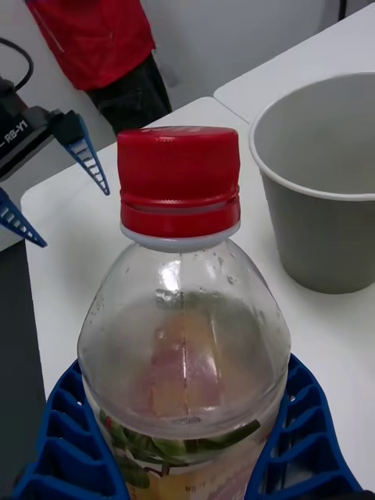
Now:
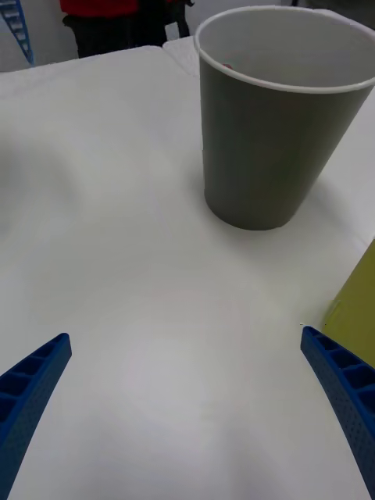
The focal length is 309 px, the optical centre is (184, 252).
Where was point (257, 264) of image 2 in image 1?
[348, 334]
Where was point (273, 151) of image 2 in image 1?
[350, 241]
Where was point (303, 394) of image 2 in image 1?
out of view
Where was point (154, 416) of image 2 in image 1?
out of view
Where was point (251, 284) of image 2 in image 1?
[344, 359]
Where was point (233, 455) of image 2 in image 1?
out of view
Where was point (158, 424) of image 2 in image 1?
out of view
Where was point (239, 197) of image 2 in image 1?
[318, 271]
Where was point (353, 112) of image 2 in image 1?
out of view
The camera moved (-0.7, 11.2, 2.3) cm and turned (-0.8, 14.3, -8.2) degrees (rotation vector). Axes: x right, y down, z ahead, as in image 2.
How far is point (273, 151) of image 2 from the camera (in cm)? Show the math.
Match in image 1: (350, 241)
Lens distortion: small
Without the rotation = (350, 241) rotated by (0.8, -14.3, 8.2) degrees = (261, 254)
Parallax in y = 254 − 151 = 103 px
Pixels from centre = 254 − 252 = 2 px
Depth = (focal length × move down − pixels from centre × move ahead) ÷ parallax = (309 × 11.2 − 2 × 2.3) ÷ 103 = (3460.8 − 4.6) ÷ 103 = 3456.2 ÷ 103 = 33.6 cm
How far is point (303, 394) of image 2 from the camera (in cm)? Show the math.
Match in image 1: out of view, so can't triangulate
Estimated depth ≈ 33.3 cm
